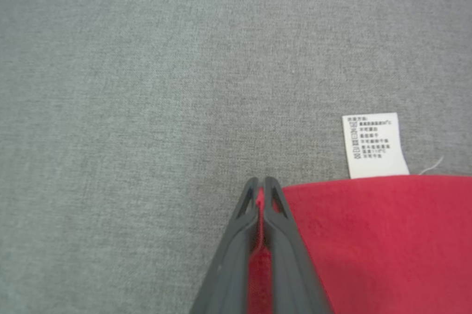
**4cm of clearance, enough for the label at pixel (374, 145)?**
Yes

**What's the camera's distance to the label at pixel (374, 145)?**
Its depth is about 10.1cm.

